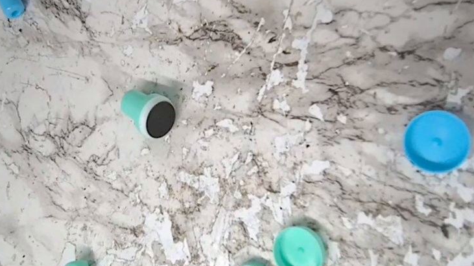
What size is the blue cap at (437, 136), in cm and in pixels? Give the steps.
Real span ~ 2.7 cm
Edges: (437, 110), (437, 173)
Span in pixels = 173 - 110 = 63 px
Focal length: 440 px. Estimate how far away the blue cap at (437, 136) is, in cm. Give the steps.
Distance from the camera = focal length * real span / span in pixels = 440 * 2.7 / 63 = 18.9 cm
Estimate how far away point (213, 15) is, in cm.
27.0
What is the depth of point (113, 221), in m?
0.311
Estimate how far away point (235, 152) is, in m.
0.259
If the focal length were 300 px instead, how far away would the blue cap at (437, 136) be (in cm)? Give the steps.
Distance from the camera = focal length * real span / span in pixels = 300 * 2.7 / 63 = 12.9 cm
